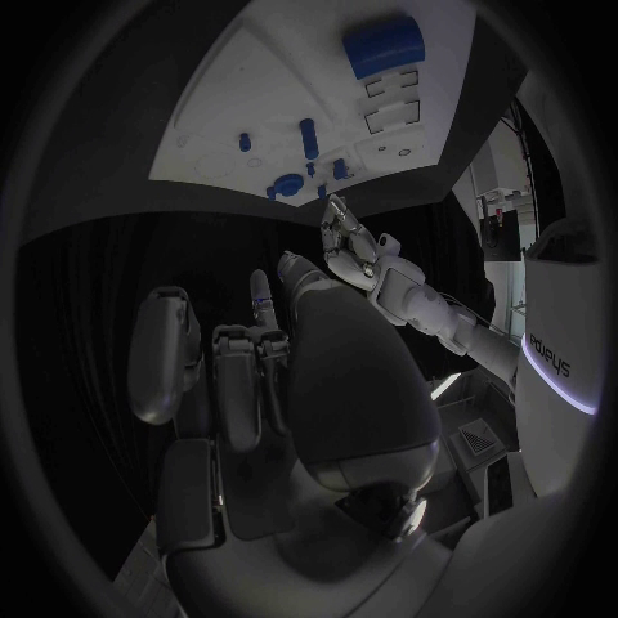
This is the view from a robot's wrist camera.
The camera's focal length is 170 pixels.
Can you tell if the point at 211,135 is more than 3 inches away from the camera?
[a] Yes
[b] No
a
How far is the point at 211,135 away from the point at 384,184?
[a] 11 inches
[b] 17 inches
b
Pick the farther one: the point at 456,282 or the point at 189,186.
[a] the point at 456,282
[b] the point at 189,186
a
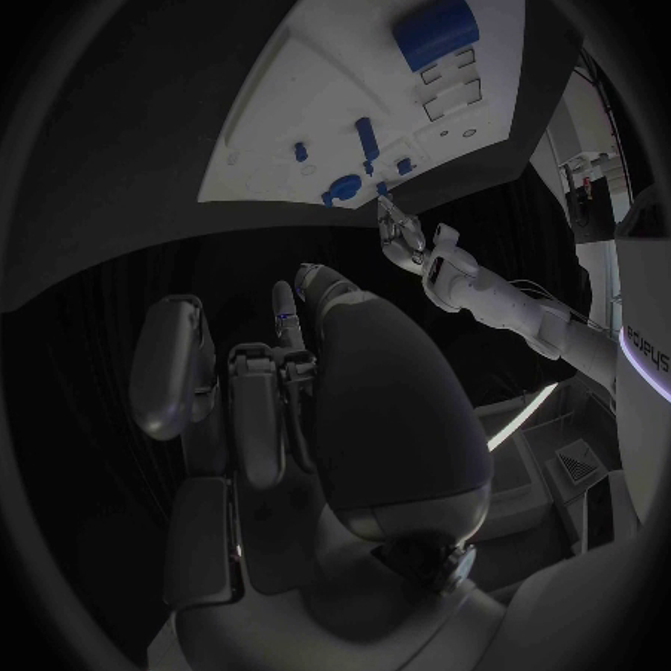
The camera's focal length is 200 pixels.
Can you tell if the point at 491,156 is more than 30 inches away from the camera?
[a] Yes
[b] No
b
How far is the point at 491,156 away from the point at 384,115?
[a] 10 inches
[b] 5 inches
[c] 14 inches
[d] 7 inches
c
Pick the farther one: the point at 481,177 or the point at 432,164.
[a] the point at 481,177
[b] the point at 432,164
a
